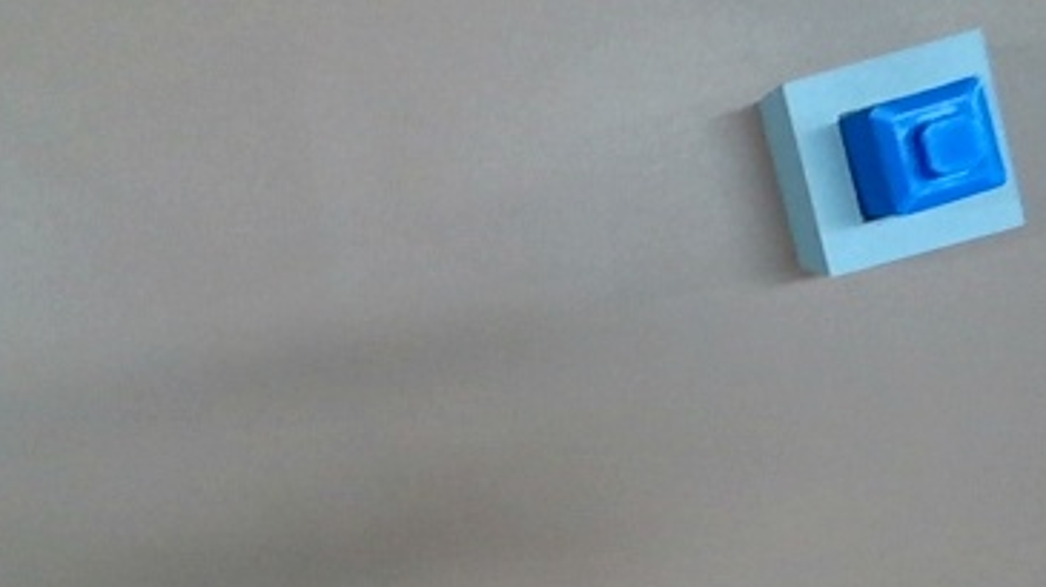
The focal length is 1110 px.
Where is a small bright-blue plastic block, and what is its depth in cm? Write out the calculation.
Position in the image: (886, 147)
Edge pixels: (868, 64), (919, 253)
Size in the image = √((919 - 868)² + (253 - 64)²) = 196 px
Actual size ≈ 8.7 cm
Depth = focal length × actual size / size in the image = 1110 × 8.7 / 196 = 49.3 cm
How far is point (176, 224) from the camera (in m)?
0.588
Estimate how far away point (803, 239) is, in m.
0.550
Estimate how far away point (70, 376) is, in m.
0.600
